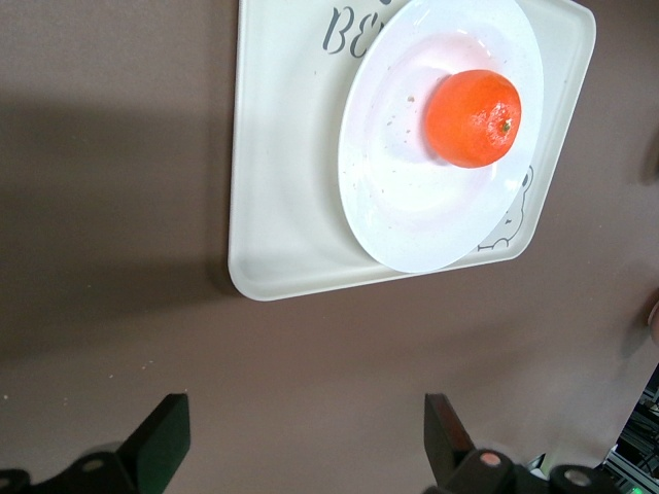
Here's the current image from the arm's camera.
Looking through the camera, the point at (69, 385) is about 10.4 inches away.
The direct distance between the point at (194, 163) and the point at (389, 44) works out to 6.5 inches.
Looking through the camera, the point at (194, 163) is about 10.2 inches away.
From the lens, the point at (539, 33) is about 14.6 inches away.
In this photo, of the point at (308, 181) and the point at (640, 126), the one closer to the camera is the point at (308, 181).
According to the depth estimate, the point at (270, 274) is 12.6 inches from the camera.
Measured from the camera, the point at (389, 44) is 11.4 inches away.
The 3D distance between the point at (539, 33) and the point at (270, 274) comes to 13.1 inches.
